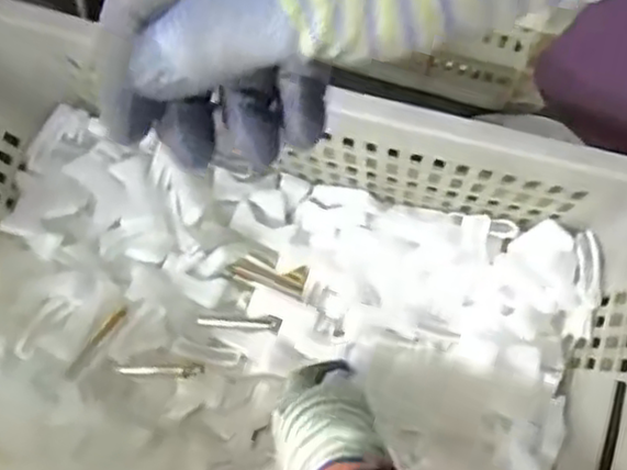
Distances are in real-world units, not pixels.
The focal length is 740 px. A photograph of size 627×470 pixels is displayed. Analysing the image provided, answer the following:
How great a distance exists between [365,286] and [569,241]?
0.574ft

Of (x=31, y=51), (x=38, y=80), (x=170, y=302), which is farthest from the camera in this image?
(x=170, y=302)

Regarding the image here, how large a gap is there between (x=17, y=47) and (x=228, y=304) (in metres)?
0.270

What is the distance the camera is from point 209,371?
66.4 centimetres

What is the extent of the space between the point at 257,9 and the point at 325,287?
476 mm

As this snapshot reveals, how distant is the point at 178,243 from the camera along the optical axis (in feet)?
2.193

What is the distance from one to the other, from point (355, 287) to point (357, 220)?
60 millimetres

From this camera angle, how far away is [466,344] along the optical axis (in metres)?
0.628

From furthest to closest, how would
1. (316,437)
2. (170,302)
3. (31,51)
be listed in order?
(170,302)
(31,51)
(316,437)

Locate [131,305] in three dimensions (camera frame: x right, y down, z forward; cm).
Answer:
(-15.5, 6.0, 64.1)

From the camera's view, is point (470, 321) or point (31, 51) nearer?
point (31, 51)

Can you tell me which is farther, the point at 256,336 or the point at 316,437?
the point at 256,336

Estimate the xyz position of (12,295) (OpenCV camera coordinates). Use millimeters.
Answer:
(-255, 52, 640)

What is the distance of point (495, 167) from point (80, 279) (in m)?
0.351

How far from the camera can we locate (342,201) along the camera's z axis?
26.63 inches

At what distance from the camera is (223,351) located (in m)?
0.660

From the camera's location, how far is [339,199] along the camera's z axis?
0.677 m

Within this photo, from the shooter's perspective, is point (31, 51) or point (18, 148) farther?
point (18, 148)

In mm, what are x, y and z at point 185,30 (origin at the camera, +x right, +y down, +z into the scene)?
(-37, -58, 213)

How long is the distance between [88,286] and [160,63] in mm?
433

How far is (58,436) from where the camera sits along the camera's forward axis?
0.631 metres

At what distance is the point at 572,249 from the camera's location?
1.944ft

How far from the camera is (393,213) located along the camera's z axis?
0.654 meters
